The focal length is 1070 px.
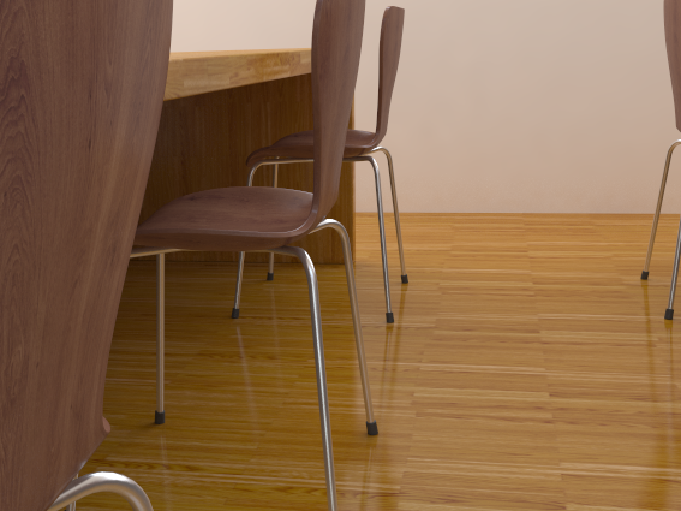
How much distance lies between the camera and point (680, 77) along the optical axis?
8.10 feet

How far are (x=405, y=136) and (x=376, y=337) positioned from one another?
5.72ft

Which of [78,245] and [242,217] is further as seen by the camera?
[242,217]

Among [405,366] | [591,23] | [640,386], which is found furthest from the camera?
[591,23]

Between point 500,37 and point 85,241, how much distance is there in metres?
3.46

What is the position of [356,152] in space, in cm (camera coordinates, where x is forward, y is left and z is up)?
(242, -3, 23)

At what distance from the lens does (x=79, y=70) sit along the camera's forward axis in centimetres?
46

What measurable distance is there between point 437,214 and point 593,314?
148 cm

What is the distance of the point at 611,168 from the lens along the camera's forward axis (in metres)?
3.85

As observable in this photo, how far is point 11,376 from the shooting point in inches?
17.9

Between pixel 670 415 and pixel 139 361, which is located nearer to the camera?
pixel 670 415

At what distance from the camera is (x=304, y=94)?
118 inches

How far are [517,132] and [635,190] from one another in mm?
457

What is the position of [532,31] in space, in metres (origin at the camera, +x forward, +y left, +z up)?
(3.80, -0.66, 0.77)

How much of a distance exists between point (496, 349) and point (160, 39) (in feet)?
5.53

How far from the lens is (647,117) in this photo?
381 centimetres

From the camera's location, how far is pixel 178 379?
202 centimetres

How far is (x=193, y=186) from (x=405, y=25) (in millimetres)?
1179

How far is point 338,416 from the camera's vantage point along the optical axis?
71.3 inches

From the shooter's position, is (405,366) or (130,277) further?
(130,277)

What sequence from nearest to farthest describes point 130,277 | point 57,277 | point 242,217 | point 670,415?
1. point 57,277
2. point 242,217
3. point 670,415
4. point 130,277

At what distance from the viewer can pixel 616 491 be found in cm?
152

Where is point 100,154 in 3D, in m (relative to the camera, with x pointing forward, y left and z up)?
(0.50, 0.12, 0.05)
